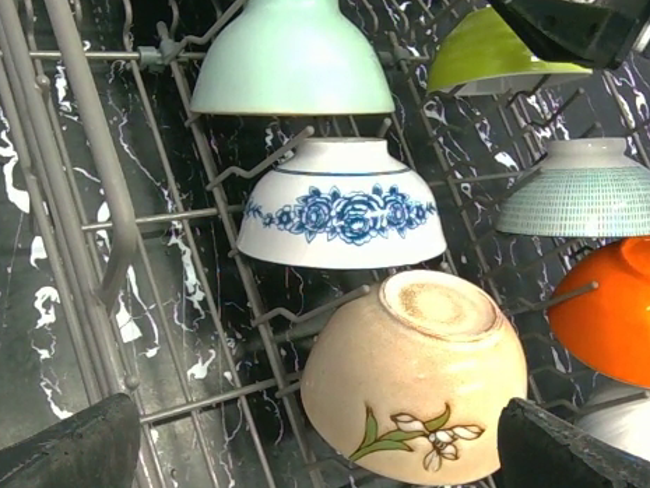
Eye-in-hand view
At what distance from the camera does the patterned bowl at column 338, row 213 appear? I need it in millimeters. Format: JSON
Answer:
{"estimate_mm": 291}
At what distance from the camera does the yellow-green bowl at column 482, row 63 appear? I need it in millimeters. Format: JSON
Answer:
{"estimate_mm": 393}
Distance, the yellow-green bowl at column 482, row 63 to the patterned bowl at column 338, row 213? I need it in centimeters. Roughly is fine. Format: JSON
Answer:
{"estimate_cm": 18}
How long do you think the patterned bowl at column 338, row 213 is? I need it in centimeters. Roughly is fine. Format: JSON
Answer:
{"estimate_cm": 10}
